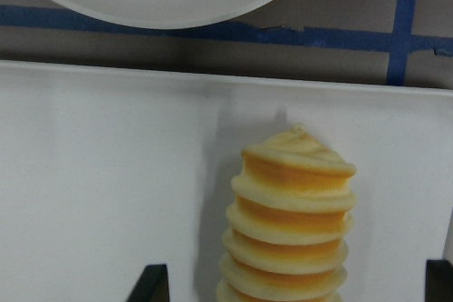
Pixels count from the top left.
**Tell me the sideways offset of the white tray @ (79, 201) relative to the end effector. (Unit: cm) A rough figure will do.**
Left by 11 centimetres

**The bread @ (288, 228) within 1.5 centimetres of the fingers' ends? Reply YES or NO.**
NO

